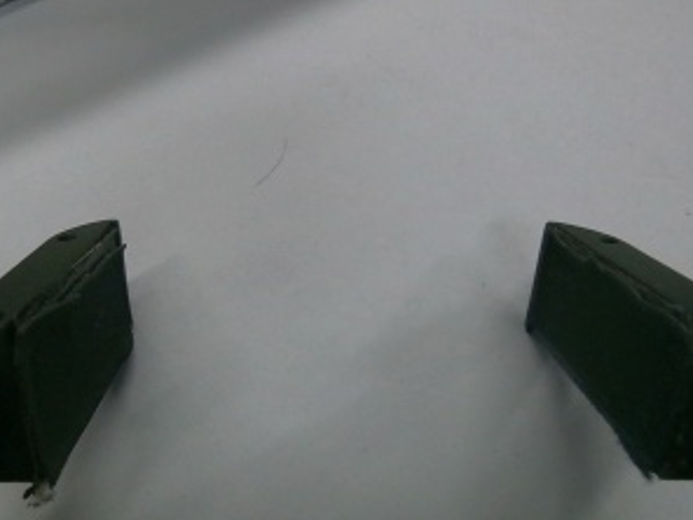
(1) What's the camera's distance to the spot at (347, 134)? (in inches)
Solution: 4.9 inches from the camera.
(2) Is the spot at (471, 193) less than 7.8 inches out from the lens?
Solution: yes
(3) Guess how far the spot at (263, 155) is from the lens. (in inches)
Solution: 4.7 inches.
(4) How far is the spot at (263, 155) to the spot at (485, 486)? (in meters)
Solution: Around 0.083 meters.
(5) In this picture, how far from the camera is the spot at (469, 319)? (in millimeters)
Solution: Depth: 107 millimeters.
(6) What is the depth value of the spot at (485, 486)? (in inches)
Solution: About 3.7 inches.
